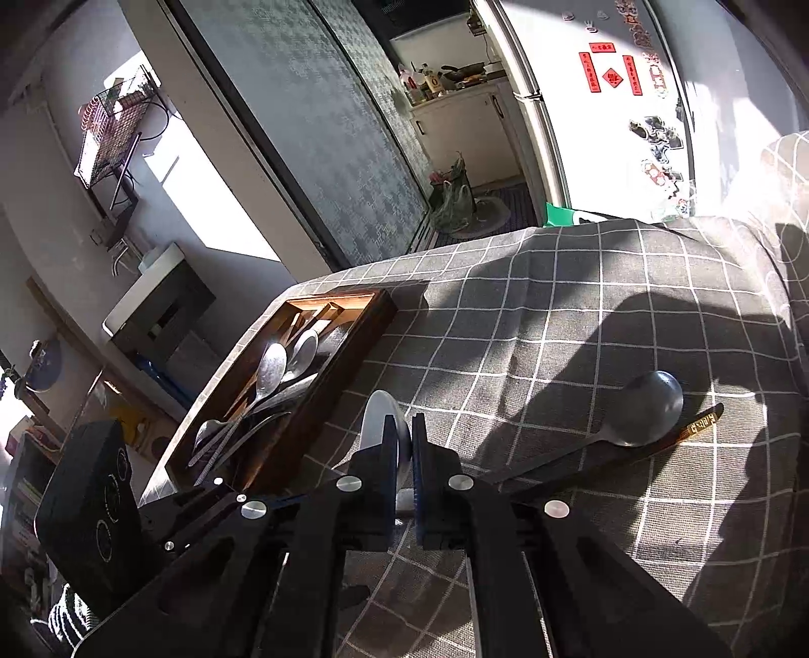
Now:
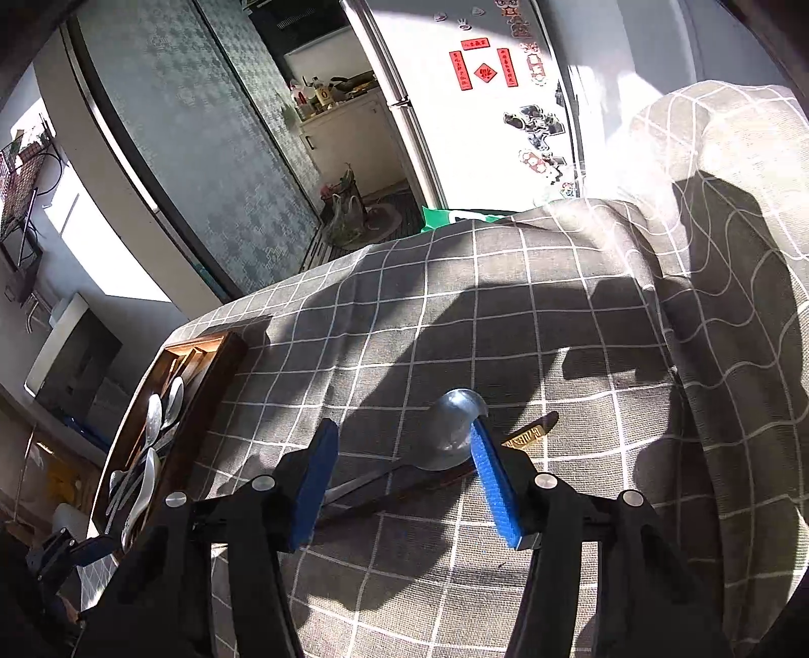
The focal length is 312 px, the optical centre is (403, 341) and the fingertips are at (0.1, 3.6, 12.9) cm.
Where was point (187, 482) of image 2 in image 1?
[312, 443]
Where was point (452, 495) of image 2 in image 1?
[642, 473]
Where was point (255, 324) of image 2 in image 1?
[406, 287]
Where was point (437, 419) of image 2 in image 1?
[638, 398]
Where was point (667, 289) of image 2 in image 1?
[796, 311]
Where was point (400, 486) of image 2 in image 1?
[595, 462]
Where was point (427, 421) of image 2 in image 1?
[623, 400]
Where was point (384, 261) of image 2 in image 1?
[557, 244]
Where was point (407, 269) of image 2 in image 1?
[582, 254]
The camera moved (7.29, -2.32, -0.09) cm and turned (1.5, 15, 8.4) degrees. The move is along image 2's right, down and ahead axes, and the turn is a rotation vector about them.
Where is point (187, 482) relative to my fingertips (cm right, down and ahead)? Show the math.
Same point in image 1: (312, 443)
Lens distortion: too large to triangulate
Depth: about 20.5 cm
Right of the camera: about -19.1 cm
Down from the camera: about 12.4 cm
Offset = (right, down, depth) - fingertips = (-19.1, 12.4, 20.5) - (0.1, 3.6, 12.9) = (-19.2, 8.8, 7.6) cm
Between the fingers? no
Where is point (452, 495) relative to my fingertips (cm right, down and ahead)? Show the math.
Same point in image 1: (642, 473)
Lens distortion: too large to triangulate
Depth: about 14.0 cm
Right of the camera: about 2.5 cm
Down from the camera: about 7.7 cm
Offset = (right, down, depth) - fingertips = (2.5, 7.7, 14.0) - (0.1, 3.6, 12.9) = (2.4, 4.1, 1.1) cm
Between the fingers? no
